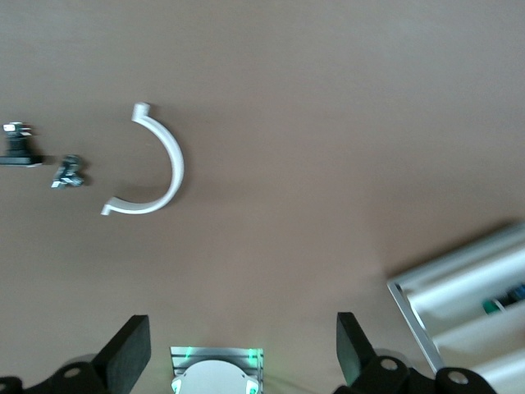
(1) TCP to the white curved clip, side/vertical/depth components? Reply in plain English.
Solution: 23.4 cm to the left, 2.4 cm up and 35.7 cm forward.
